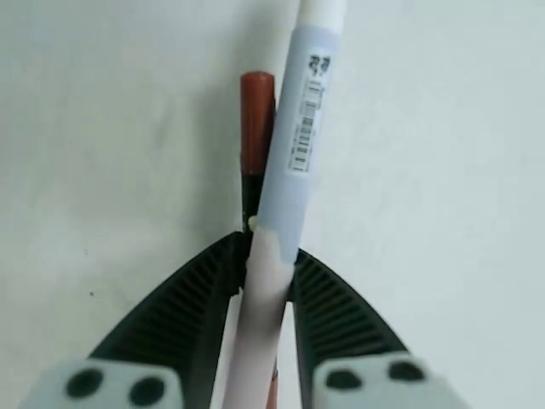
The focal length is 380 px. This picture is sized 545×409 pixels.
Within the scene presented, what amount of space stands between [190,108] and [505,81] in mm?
116

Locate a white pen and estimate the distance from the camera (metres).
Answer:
(294,128), 0.103 metres

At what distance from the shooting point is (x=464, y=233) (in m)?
0.15

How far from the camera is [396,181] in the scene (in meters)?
0.15

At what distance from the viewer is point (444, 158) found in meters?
0.15

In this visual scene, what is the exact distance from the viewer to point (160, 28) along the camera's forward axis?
12.5cm

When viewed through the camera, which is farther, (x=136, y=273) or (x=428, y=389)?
(x=136, y=273)

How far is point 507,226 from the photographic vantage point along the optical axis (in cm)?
15.7

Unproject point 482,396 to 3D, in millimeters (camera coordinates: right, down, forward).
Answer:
(90, 86, 172)

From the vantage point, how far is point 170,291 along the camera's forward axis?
0.10m

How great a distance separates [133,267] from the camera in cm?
14.0

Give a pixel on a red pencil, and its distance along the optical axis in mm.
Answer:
(257,112), 110 mm

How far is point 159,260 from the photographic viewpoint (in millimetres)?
141

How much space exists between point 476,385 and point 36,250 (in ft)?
0.61

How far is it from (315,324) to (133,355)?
0.142ft

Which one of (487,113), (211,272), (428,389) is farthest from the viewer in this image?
(487,113)

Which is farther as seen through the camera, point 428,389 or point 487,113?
point 487,113

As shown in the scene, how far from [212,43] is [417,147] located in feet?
0.27

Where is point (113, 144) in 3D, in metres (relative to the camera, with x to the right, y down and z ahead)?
(-0.057, -0.020, 0.130)
